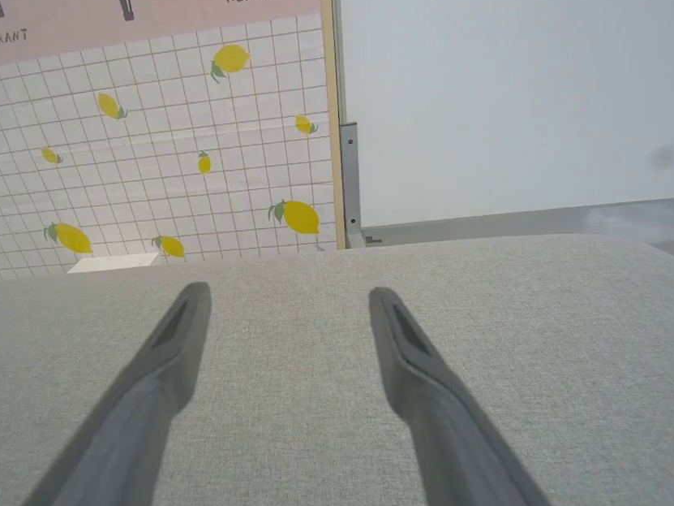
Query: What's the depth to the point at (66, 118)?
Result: Approx. 0.796 m.
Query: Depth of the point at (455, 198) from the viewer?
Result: Approx. 1.149 m.
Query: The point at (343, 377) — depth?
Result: Approx. 0.274 m.
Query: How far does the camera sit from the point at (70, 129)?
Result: Approx. 0.808 m.
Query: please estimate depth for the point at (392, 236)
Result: Approx. 1.176 m.
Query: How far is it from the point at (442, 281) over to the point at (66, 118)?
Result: Approx. 0.861 m.
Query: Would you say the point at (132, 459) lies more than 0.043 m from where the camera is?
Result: Yes.
